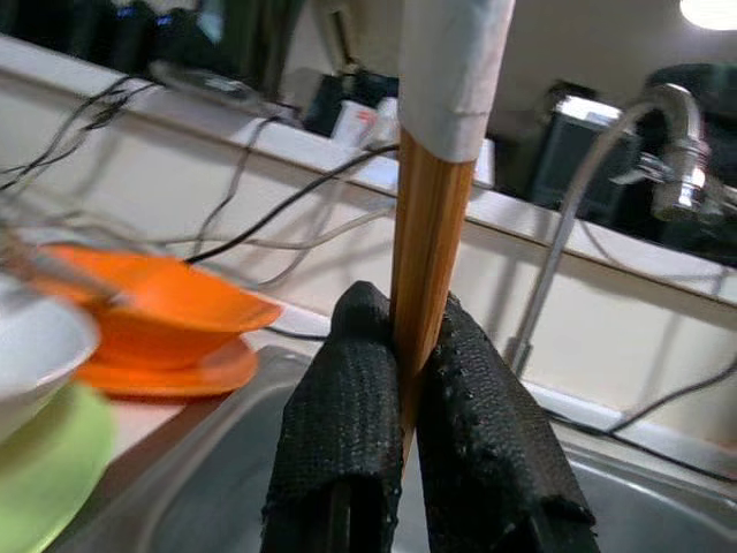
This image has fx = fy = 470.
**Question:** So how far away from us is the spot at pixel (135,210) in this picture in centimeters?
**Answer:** ~57.4 cm

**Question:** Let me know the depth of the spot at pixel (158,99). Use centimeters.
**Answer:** ~55.0 cm

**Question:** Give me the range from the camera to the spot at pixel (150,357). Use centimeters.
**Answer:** ~31.3 cm

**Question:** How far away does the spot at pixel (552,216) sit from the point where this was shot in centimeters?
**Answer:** ~52.4 cm

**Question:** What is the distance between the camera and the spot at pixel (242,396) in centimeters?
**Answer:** ~36.0 cm

